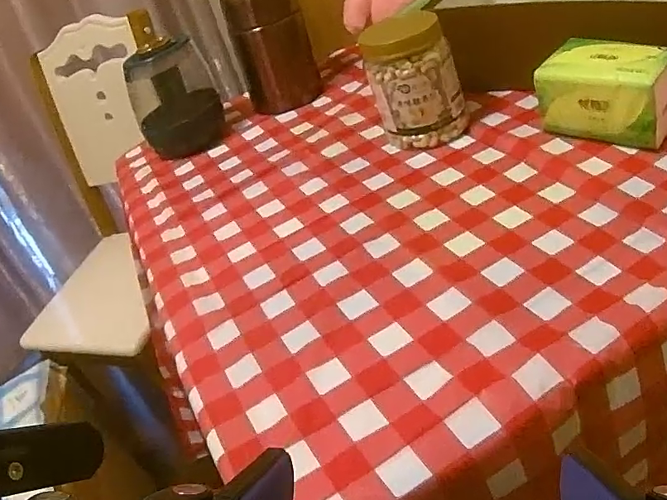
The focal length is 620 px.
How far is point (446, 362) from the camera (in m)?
0.445
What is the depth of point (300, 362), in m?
0.478
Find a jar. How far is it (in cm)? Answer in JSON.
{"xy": [408, 55], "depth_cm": 61.6}
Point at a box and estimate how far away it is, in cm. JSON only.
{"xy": [619, 93], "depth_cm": 55.6}
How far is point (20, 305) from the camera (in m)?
1.705
